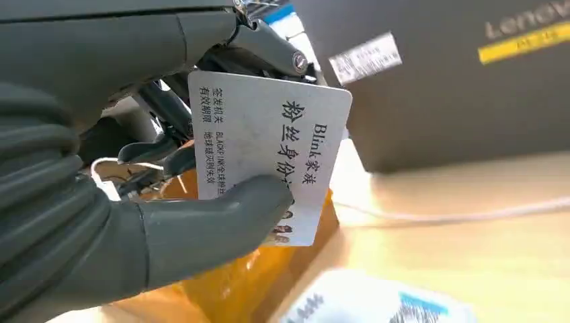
Query: Guess how far the surface at [97, 132] is from the lens. A rough figure will do.
Result: 29 inches
Query: Compute the depth of the surface at [89, 145] in camera coordinates. A rough figure will do.
Result: 29 inches
